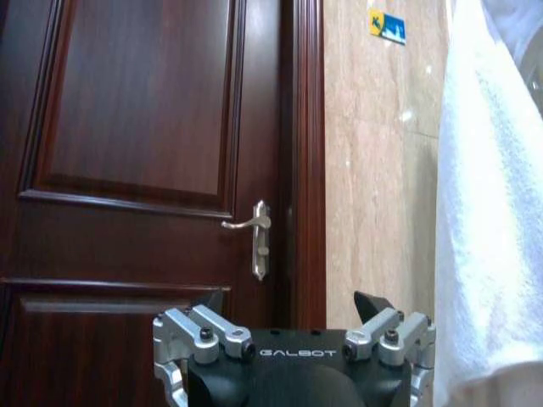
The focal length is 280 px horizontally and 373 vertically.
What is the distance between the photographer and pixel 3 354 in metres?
0.517

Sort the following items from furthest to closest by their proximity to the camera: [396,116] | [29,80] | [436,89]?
[436,89], [396,116], [29,80]

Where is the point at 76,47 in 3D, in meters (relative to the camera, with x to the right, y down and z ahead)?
(-0.466, -0.275, 0.639)

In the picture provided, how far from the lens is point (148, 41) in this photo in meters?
0.692

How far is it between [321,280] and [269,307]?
5.96 inches

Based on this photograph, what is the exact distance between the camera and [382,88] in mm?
766

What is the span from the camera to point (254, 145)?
729 millimetres

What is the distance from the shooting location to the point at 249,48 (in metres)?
0.771

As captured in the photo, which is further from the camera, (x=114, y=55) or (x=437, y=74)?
(x=437, y=74)

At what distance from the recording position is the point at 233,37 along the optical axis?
0.763 metres

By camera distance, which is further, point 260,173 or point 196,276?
point 260,173

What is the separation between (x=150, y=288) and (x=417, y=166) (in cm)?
71.1

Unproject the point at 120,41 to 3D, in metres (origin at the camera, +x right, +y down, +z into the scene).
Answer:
(-0.381, -0.301, 0.672)

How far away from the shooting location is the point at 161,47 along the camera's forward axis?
69.9cm

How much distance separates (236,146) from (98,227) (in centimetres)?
34.1

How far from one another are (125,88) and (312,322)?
0.592m

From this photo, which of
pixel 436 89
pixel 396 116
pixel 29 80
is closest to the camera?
pixel 29 80

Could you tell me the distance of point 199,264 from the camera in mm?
642

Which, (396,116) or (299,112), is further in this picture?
(396,116)

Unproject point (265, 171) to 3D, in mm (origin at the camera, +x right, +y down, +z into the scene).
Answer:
(-28, -67, 727)

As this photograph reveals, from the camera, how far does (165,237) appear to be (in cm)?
63.0

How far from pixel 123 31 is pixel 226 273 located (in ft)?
1.680

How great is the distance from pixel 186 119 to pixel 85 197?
257 mm
